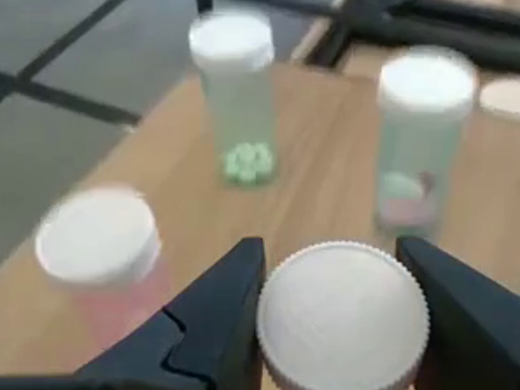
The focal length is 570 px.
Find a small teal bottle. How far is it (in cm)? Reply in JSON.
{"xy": [228, 35], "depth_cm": 17.8}
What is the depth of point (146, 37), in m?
2.053
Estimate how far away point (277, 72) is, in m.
0.263
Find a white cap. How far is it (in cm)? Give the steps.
Location: (342, 303)
Edge pixels: (258, 328), (428, 328)
Apparent span = 428 - 258 = 170 px
True span ≈ 2.5 cm
Distance = focal length · true span / apparent span = 570 · 2.5 / 170 = 8.4 cm
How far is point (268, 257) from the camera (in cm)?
19.2
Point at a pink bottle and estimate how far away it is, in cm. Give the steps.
Location: (97, 236)
Edge pixels: (66, 286), (157, 230)
Apparent span = √((157 - 66)² + (286 - 230)²) = 107 px
True span ≈ 2.2 cm
Distance = focal length · true span / apparent span = 570 · 2.2 / 107 = 11.7 cm
